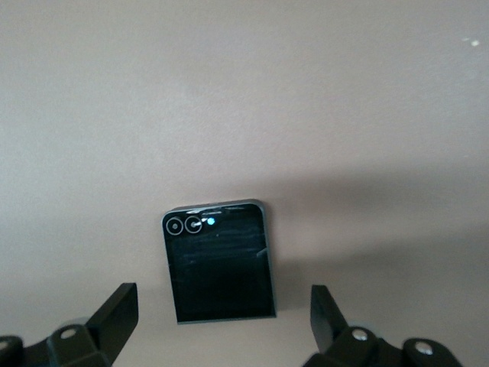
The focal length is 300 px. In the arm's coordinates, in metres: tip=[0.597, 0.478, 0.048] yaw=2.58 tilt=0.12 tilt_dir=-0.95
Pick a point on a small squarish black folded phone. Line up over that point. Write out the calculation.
Small squarish black folded phone: pixel (220, 261)
Spot straight below the gripper: (237, 264)
Offset right in the image ~ -0.012 m
Offset up in the image ~ 0.003 m
Image right, in the arm's axes = (cos(yaw), sin(yaw)) = (cos(2.58), sin(2.58)) = (-0.846, 0.533)
Image up, in the arm's axes = (-sin(yaw), cos(yaw)) = (-0.533, -0.846)
Move = offset right * image right + offset up * image up = -0.012 * (-0.846, 0.533) + 0.003 * (-0.533, -0.846) = (0.009, -0.009) m
Target = tip + move = (0.597, 0.478) + (0.009, -0.009) = (0.606, 0.469) m
Length of the move = sqrt(0.009**2 + (-0.009)**2) = 0.013 m
Already lined up (within 0.02 m)? 0.013 < 0.02, so yes
